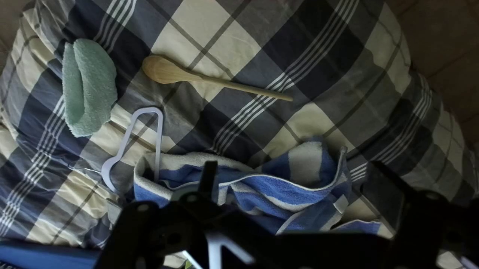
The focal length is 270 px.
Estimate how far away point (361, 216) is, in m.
0.69
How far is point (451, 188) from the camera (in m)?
0.67
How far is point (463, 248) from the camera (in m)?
0.11
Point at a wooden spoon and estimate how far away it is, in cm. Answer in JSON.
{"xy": [211, 79], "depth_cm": 53.9}
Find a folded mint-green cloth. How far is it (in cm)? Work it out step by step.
Location: (89, 87)
Edge pixels: (88, 39), (91, 135)
Size in the image = sqrt((91 - 88)**2 + (135 - 39)**2) = 96 px
True size ~ 17.9 cm
Distance from the camera = focal length * true size / size in the image = 270 * 17.9 / 96 = 50.3 cm
